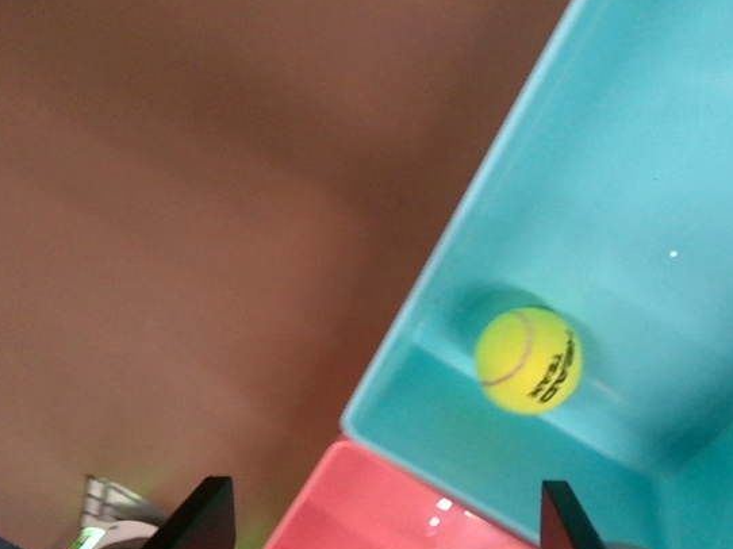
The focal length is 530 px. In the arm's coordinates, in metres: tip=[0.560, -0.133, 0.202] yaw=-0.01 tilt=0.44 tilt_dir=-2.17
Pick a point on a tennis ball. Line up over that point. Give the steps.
Tennis ball: at (526, 353)
Spot straight below the gripper: (487, 250)
Gap right in the picture ≈ 0.032 m
Gap up in the picture ≈ -0.039 m
Picture right, in the arm's axes = (cos(yaw), sin(yaw)) = (cos(-0.01), sin(-0.01)) = (1.000, -0.010)
Picture up, in the arm's axes = (-sin(yaw), cos(yaw)) = (0.010, 1.000)
Move = gap right * picture right + gap up * picture up = 0.032 * (1.000, -0.010) + (-0.039) * (0.010, 1.000) = (0.032, -0.039) m
Target = tip + move = (0.560, -0.133) + (0.032, -0.039) = (0.592, -0.172) m
Distance to move = sqrt(0.032^2 + (-0.039)^2) = 0.050 m
Lined up before the move (within 0.02 m)? 0.050 >= 0.02, so no
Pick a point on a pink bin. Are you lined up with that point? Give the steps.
Pink bin: at (371, 548)
Spot straight below the gripper: (487, 250)
Gap right in the picture ≈ -0.101 m
Gap up in the picture ≈ -0.329 m
Picture right, in the arm's axes = (cos(yaw), sin(yaw)) = (cos(-0.01), sin(-0.01)) = (1.000, -0.010)
Picture up, in the arm's axes = (-sin(yaw), cos(yaw)) = (0.010, 1.000)
Move = gap right * picture right + gap up * picture up = -0.101 * (1.000, -0.010) + (-0.329) * (0.010, 1.000) = (-0.104, -0.328) m
Target = tip + move = (0.560, -0.133) + (-0.104, -0.328) = (0.456, -0.461) m
Distance to move = sqrt((-0.104)^2 + (-0.328)^2) = 0.344 m
Lined up (within 0.02 m)? 0.344 >= 0.02, so no
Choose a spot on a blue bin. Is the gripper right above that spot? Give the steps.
Blue bin: at (661, 194)
Spot straight below the gripper: (487, 250)
Gap right in the picture ≈ 0.099 m
Gap up in the picture ≈ 0.045 m
Picture right, in the arm's axes = (cos(yaw), sin(yaw)) = (cos(-0.01), sin(-0.01)) = (1.000, -0.010)
Picture up, in the arm's axes = (-sin(yaw), cos(yaw)) = (0.010, 1.000)
Move = gap right * picture right + gap up * picture up = 0.099 * (1.000, -0.010) + 0.045 * (0.010, 1.000) = (0.099, 0.044) m
Target = tip + move = (0.560, -0.133) + (0.099, 0.044) = (0.659, -0.089) m
Distance to move = sqrt(0.099^2 + 0.044^2) = 0.108 m
Lined up (within 0.02 m)? 0.108 >= 0.02, so no
